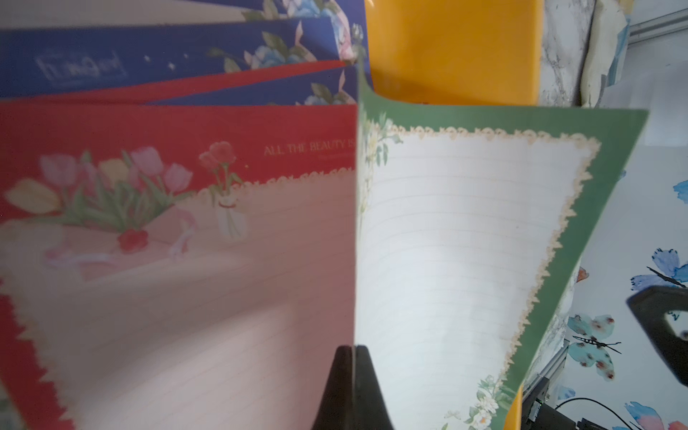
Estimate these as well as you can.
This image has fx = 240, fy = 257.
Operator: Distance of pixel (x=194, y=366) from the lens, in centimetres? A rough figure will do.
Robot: approximately 10 centimetres
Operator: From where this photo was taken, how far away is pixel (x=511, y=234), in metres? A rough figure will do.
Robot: approximately 0.11 metres
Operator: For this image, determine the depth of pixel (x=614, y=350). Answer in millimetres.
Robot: approximately 601 millimetres
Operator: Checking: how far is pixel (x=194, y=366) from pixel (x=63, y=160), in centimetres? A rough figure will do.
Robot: approximately 8 centimetres
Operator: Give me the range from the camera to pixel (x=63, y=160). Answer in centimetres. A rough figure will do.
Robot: approximately 7 centimetres
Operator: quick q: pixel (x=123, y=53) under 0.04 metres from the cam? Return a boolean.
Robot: false
